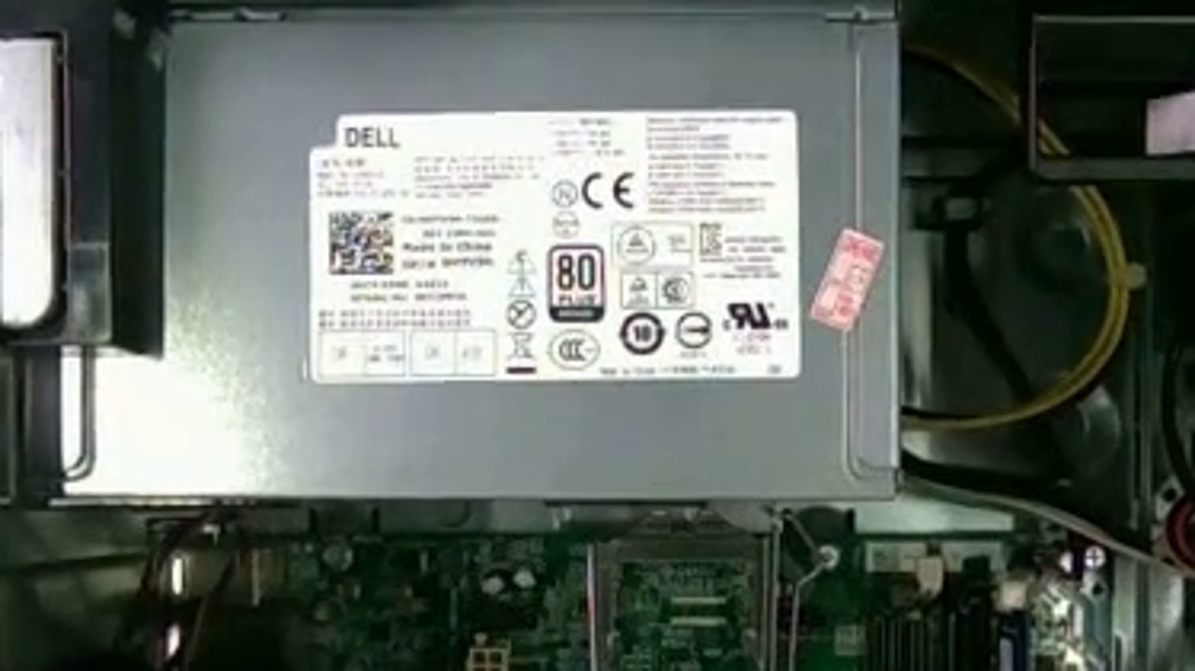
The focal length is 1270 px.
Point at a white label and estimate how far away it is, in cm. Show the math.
Location: (487, 244)
Edges: (310, 249), (795, 244)
Span in pixels = sqrt((795 - 310)^2 + (249 - 244)^2) = 485 px
Actual span ≈ 7.7 cm
Distance from the camera = focal length * actual span / span in pixels = 1270 * 7.7 / 485 = 20.2 cm
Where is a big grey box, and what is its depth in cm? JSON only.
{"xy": [218, 413], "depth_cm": 20.0}
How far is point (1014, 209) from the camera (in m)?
0.35
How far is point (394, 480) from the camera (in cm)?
20.1
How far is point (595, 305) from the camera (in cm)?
20.0
